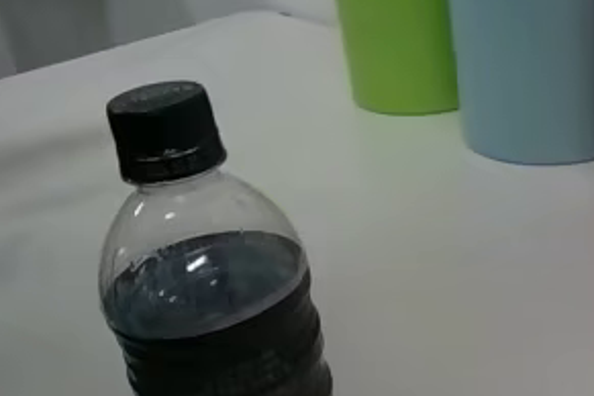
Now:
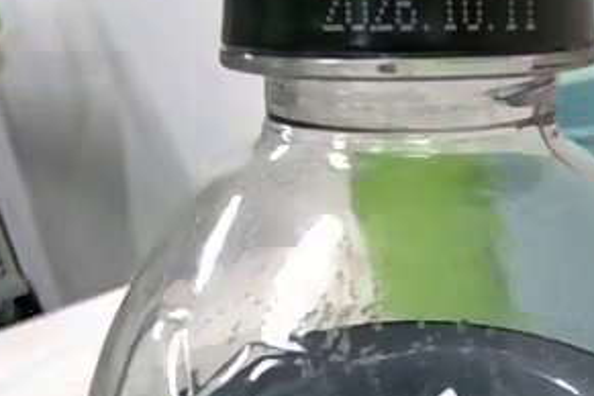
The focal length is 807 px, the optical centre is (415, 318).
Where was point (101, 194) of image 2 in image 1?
out of view
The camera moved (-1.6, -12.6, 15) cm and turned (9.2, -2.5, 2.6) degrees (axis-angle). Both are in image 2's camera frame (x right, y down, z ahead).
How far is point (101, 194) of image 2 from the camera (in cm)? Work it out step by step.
Match in image 1: out of view, so can't triangulate
Depth: about 179.2 cm
